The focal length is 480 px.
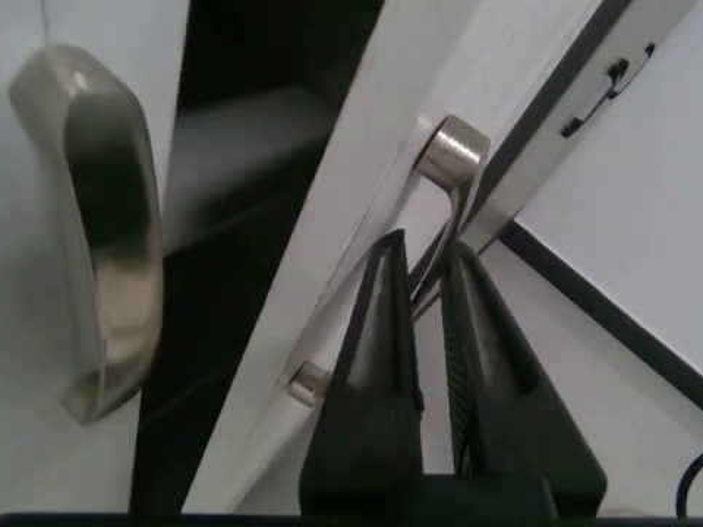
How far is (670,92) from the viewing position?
0.79 m

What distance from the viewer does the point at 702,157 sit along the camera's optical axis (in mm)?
789

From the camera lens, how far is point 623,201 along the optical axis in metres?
0.87

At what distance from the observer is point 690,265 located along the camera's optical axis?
0.86 m

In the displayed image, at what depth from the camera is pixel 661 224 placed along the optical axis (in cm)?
86.6

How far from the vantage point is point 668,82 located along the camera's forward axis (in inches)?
30.81

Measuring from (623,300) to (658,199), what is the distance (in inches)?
8.72

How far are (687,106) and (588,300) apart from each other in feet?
1.31

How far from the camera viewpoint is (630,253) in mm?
901

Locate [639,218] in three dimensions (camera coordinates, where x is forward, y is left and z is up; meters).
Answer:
(0.878, -0.548, 0.086)

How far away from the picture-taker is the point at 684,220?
0.84 meters

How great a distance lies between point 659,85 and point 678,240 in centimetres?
28.6

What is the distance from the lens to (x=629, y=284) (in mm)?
931

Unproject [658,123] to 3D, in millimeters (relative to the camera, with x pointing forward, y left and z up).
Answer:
(802, -536, 245)

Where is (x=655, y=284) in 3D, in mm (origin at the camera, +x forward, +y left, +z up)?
(908, -602, -42)

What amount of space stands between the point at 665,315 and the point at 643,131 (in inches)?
14.78
